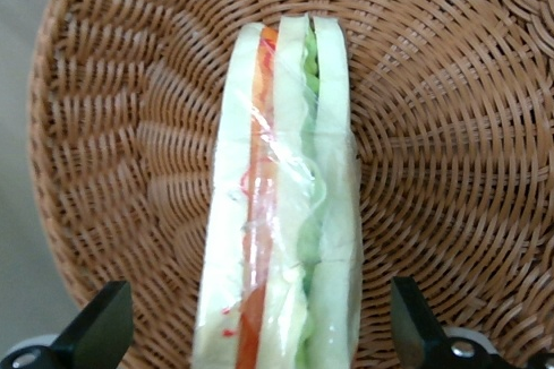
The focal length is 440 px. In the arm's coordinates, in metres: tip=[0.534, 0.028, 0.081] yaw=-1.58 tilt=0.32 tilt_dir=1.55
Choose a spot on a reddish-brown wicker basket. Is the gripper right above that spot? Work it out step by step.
Reddish-brown wicker basket: at (469, 73)
Going straight down, the gripper lands at: (258, 264)
Offset right in the image ≈ 0.074 m
Offset up in the image ≈ 0.068 m
Image right, in the arm's axes = (cos(yaw), sin(yaw)) = (cos(-1.58), sin(-1.58)) = (-0.009, -1.000)
Image up, in the arm's axes = (-sin(yaw), cos(yaw)) = (1.000, -0.009)
Move = offset right × image right + offset up × image up = 0.074 × (-0.009, -1.000) + 0.068 × (1.000, -0.009) = (0.067, -0.075) m
New position = tip + move = (0.534, 0.028) + (0.067, -0.075) = (0.601, -0.047) m
Length of the move = √(0.067² + (-0.075)²) = 0.101 m
Lined up (within 0.02 m)? 0.101 ≥ 0.02, so no
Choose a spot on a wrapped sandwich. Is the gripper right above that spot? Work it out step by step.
Wrapped sandwich: at (282, 220)
Going straight down, the gripper lands at: (258, 264)
Offset right in the image ≈ 0.015 m
Offset up in the image ≈ 0.024 m
Image right, in the arm's axes = (cos(yaw), sin(yaw)) = (cos(-1.58), sin(-1.58)) = (-0.009, -1.000)
Image up, in the arm's axes = (-sin(yaw), cos(yaw)) = (1.000, -0.009)
Move = offset right × image right + offset up × image up = 0.015 × (-0.009, -1.000) + 0.024 × (1.000, -0.009) = (0.024, -0.015) m
New position = tip + move = (0.534, 0.028) + (0.024, -0.015) = (0.558, 0.013) m
Length of the move = √(0.024² + (-0.015)²) = 0.028 m
Lined up (within 0.02 m)? 0.028 ≥ 0.02, so no
